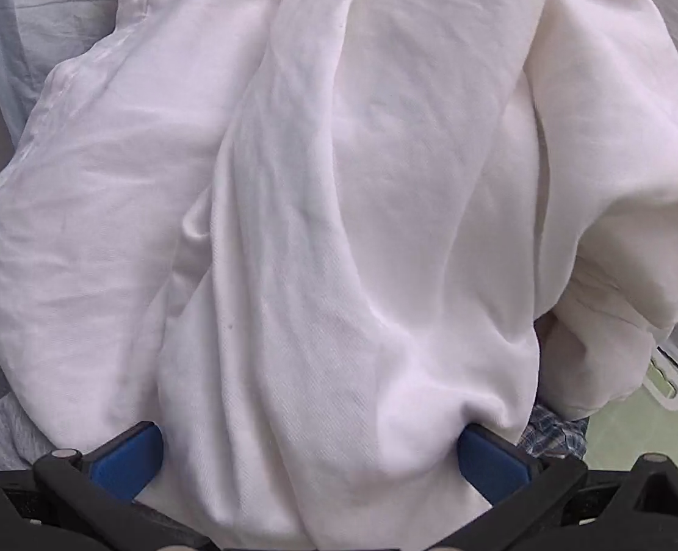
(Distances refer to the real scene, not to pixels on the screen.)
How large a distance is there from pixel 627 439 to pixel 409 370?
329 mm

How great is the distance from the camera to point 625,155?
0.113 m

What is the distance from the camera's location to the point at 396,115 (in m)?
0.132

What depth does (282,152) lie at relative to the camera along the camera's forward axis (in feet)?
0.441

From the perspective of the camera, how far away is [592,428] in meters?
0.330

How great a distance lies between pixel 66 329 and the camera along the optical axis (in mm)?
149

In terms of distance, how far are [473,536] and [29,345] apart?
16.5 cm

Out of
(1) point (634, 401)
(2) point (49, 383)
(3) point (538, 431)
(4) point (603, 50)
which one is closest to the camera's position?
(4) point (603, 50)

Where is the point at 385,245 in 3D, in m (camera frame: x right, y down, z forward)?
(0.013, -0.009, 0.129)

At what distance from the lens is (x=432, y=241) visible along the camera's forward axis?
0.127 m

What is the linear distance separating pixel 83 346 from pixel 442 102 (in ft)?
0.491

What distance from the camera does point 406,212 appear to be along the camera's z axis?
128mm

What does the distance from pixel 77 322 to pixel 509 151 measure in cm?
16.0

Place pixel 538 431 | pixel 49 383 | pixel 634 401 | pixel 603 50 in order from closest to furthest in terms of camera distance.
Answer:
pixel 603 50 → pixel 49 383 → pixel 538 431 → pixel 634 401

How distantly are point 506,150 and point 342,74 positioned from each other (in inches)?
2.35

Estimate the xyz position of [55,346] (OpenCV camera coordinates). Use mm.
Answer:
(-107, 25, 147)

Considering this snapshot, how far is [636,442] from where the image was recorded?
1.065 ft

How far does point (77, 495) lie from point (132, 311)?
96mm

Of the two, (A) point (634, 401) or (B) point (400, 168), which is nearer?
(B) point (400, 168)

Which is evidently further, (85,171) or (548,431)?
(548,431)

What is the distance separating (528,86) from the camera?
0.130m

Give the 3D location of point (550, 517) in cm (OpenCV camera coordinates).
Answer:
(4.1, 4.4, 7.1)

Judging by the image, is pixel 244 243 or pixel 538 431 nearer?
pixel 244 243
